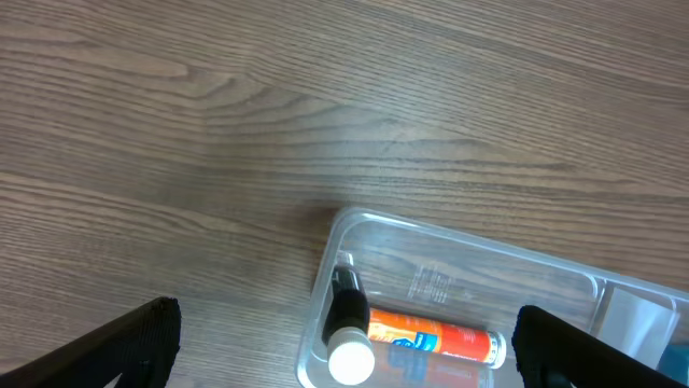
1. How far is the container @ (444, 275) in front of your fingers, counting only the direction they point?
Around 205 mm forward.
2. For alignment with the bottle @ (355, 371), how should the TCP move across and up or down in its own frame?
It's 7 mm right and 126 mm down.
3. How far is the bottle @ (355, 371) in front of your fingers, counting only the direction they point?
Around 79 mm forward.
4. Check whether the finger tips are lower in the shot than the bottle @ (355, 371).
No.
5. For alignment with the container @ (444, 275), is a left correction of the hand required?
No.
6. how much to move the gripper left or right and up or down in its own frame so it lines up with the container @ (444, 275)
Move 97 mm right and 151 mm down.
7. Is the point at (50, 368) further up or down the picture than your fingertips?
In the picture, the point at (50, 368) appears further down.
